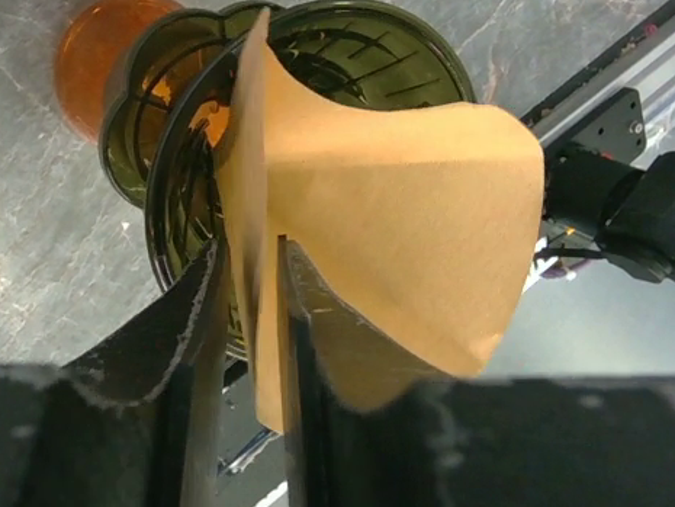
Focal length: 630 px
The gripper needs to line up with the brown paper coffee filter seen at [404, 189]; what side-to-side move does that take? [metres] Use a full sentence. Taken left-right from the claw, the brown paper coffee filter seen at [404, 189] is located 0.037 metres to the right.
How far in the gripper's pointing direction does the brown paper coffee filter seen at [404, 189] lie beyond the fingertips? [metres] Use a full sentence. Moving straight along its axis, the tool tip reaches the level of the brown paper coffee filter seen at [404, 189] after 0.013 metres.
